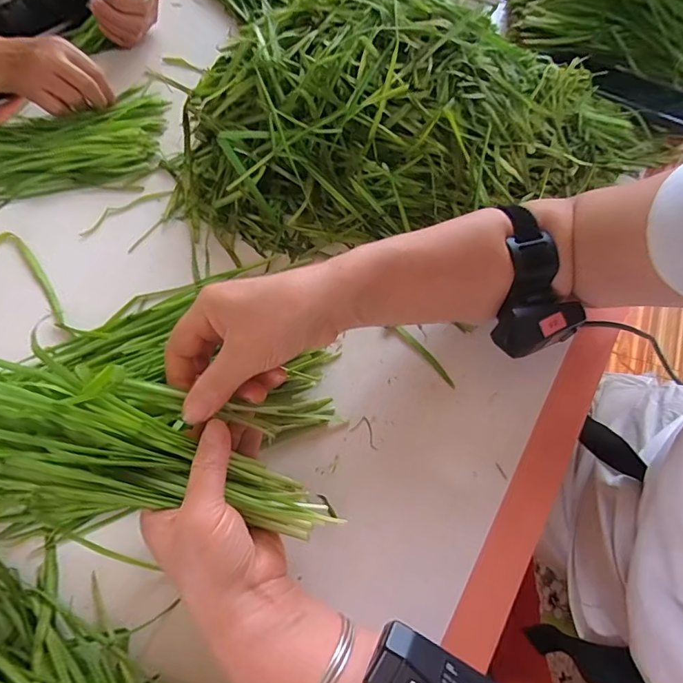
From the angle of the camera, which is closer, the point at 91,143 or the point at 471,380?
the point at 471,380

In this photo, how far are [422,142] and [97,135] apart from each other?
0.377m

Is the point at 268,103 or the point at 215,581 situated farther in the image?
the point at 268,103

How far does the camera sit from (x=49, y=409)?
0.869 ft

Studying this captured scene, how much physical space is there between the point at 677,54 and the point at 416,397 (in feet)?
1.602

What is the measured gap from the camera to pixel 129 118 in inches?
22.87

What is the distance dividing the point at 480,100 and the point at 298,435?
0.336 meters

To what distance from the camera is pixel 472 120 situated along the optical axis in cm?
40.2

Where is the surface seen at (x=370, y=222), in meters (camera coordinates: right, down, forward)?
(0.030, -0.117, 0.446)

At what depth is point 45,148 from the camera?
56.1 centimetres

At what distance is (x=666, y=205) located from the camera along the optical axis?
0.242 meters

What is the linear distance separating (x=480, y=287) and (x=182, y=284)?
0.296 meters

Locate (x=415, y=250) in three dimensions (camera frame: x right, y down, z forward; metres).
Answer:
(0.051, -0.061, 0.302)

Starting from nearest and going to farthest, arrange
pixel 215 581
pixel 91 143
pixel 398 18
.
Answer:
pixel 215 581 < pixel 398 18 < pixel 91 143

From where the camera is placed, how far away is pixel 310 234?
454 millimetres

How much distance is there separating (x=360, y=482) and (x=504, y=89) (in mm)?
370

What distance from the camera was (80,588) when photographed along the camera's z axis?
34.6 centimetres

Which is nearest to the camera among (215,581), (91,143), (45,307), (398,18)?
(215,581)

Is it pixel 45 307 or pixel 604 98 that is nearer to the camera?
pixel 604 98

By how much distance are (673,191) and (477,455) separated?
0.221 metres

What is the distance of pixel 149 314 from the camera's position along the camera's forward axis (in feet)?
1.424

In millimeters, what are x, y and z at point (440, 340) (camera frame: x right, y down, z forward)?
(88, 0, 393)

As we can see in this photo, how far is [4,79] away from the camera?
565 mm
